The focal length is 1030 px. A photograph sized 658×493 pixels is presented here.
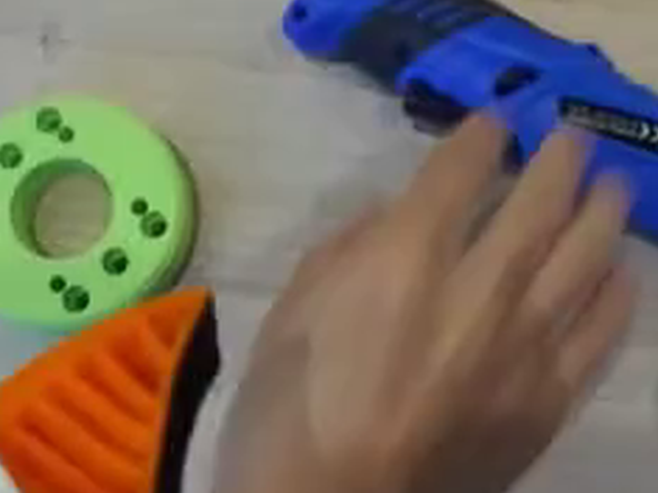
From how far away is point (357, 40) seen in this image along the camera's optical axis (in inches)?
14.62

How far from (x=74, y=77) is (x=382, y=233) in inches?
6.77

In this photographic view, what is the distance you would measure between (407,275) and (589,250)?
0.211 feet

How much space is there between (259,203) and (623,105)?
0.15m

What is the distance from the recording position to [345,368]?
0.908ft

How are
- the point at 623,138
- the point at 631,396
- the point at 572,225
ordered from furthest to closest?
the point at 631,396, the point at 623,138, the point at 572,225

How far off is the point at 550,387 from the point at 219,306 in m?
0.16

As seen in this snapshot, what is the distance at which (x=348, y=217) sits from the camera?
16.37 inches

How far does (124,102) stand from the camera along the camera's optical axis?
410 millimetres

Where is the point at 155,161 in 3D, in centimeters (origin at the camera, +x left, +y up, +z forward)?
(6.4, 3.2, 38.9)

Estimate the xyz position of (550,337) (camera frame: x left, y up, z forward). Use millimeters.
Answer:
(-67, -28, 306)

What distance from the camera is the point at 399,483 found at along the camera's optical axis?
270 millimetres

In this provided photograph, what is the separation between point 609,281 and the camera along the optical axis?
32.4cm

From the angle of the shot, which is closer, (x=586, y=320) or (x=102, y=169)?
(x=586, y=320)

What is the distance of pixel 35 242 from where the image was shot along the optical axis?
1.333ft

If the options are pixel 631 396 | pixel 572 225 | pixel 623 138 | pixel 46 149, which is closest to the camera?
pixel 572 225

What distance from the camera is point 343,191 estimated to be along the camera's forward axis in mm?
415

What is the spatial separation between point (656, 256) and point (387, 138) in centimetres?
12.3

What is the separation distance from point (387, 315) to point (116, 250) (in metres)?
0.15

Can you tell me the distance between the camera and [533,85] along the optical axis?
34.8 centimetres

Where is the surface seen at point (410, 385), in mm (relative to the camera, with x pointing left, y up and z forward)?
(-22, -38, 278)

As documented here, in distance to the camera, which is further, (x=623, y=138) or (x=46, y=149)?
(x=46, y=149)

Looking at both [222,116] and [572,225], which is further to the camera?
[222,116]
